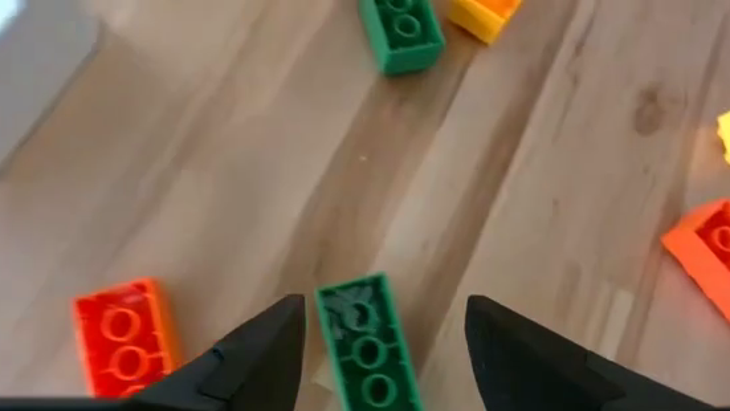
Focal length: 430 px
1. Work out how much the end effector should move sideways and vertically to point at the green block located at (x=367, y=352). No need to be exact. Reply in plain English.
Translate 0 centimetres to the left and 5 centimetres down.
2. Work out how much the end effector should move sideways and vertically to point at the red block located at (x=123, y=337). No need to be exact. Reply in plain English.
Translate 11 centimetres to the left and 4 centimetres down.
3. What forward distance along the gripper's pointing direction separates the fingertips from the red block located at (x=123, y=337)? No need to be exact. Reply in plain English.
About 6 centimetres along the axis.
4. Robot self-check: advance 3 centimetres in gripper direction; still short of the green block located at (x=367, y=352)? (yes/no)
yes
